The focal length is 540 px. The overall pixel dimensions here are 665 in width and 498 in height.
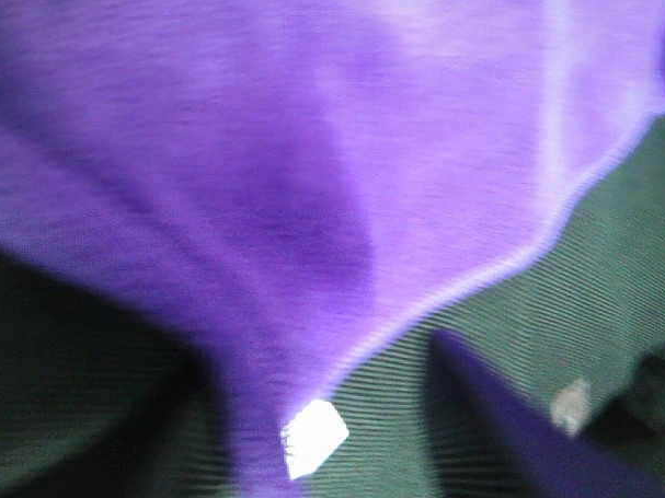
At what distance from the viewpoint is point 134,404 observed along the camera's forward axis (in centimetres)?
9.6

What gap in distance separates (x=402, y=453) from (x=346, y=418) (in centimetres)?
2.7

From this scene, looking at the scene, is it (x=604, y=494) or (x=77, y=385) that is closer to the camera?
(x=604, y=494)

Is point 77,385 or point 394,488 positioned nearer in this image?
point 77,385

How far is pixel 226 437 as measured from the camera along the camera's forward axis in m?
0.11

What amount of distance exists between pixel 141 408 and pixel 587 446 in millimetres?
66

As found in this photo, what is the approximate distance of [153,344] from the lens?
0.315 ft

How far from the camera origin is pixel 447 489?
0.348ft

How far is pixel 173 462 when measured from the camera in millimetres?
77

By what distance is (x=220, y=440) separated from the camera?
4.20 inches

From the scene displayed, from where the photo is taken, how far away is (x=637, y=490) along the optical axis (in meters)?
0.06

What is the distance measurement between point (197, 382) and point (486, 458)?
4.8 centimetres

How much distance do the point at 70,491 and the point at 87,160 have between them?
4.6 cm

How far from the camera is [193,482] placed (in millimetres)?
89

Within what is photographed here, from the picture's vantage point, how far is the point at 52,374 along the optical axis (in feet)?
0.28

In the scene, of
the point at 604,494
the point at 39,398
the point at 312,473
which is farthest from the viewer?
the point at 312,473

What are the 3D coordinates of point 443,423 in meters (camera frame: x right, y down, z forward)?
(0.021, 0.033, 0.104)

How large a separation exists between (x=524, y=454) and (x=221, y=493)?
0.206 feet

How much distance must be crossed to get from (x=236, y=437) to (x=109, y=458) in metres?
0.04

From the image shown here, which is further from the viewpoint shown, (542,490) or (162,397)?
(162,397)

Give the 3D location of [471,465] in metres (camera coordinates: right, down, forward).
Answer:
(0.022, 0.035, 0.090)

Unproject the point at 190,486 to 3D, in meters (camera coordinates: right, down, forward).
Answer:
(-0.022, 0.037, 0.087)

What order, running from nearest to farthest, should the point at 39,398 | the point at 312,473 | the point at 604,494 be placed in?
the point at 604,494
the point at 39,398
the point at 312,473
